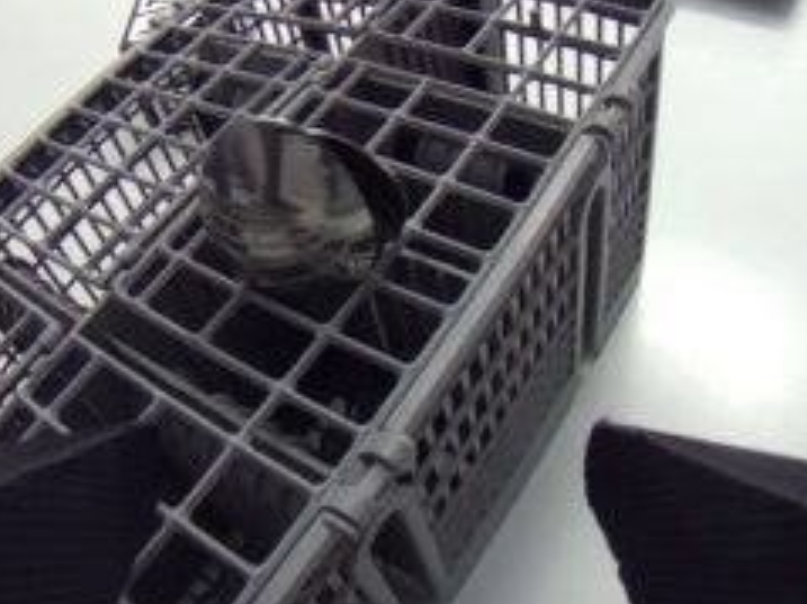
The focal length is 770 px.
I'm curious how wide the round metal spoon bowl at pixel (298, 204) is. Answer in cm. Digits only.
3.7
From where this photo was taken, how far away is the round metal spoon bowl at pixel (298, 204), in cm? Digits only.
14.3
